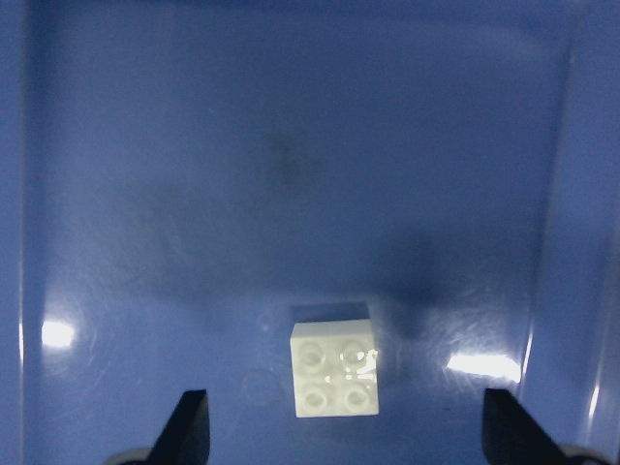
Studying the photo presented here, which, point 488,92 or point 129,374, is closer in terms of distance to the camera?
point 488,92

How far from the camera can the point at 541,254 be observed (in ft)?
0.588

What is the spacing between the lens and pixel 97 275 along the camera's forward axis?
7.57 inches

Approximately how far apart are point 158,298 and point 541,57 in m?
0.181

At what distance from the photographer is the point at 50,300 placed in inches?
7.67

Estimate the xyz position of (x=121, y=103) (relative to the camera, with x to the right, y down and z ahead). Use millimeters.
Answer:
(-78, -53, 183)

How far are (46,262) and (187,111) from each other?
89mm

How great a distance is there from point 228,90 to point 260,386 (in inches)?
4.90

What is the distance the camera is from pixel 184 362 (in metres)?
0.195

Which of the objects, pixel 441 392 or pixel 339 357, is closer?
pixel 339 357

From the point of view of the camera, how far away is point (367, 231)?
0.599ft

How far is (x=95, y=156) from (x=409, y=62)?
0.132m

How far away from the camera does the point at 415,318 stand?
0.186m

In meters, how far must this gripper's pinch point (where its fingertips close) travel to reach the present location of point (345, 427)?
0.042

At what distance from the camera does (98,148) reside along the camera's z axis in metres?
0.186

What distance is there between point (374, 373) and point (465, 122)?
10.3cm

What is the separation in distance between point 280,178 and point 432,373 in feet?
0.338

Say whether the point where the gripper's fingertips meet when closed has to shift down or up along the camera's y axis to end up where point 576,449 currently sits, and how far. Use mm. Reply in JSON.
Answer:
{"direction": "down", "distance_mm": 24}

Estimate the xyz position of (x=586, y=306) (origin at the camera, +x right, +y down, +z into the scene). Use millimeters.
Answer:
(101, 27, 166)

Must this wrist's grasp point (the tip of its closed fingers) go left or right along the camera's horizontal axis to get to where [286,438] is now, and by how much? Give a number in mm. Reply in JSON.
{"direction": "left", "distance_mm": 24}

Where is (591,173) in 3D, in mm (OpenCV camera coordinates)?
(103, -22, 166)

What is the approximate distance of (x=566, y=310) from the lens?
0.566 feet

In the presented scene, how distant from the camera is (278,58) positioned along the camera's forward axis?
17.7cm

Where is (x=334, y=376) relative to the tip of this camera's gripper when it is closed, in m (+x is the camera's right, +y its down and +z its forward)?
(-0.004, -0.004, 0.010)
